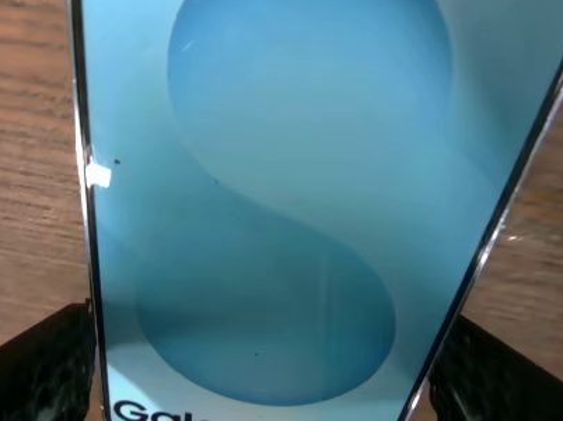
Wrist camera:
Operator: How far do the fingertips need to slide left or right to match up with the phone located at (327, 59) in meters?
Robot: right 0.01 m
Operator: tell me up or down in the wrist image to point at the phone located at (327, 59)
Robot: up
